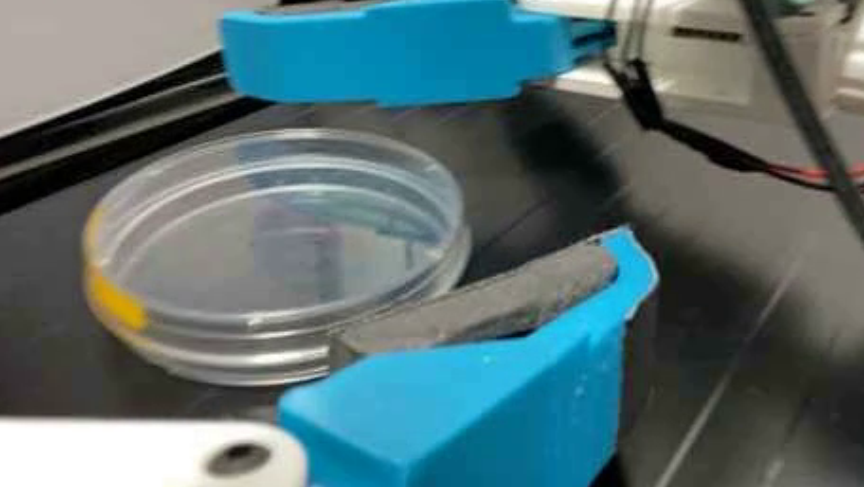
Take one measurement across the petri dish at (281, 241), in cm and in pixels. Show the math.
Actual span ≈ 8.9 cm
Edge pixels: (86, 297), (464, 216)
Span in the image = sqrt((464 - 86)^2 + (297 - 216)^2) = 387 px
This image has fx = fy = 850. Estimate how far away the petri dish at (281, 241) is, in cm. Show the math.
Depth = focal length * actual span / span in the image = 850 * 8.9 / 387 = 19.5 cm
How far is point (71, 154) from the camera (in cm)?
29.6
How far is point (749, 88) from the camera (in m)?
0.223
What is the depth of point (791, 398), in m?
0.193
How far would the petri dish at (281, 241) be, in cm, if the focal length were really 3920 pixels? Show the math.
Depth = focal length * actual span / span in the image = 3920 * 8.9 / 387 = 90.1 cm
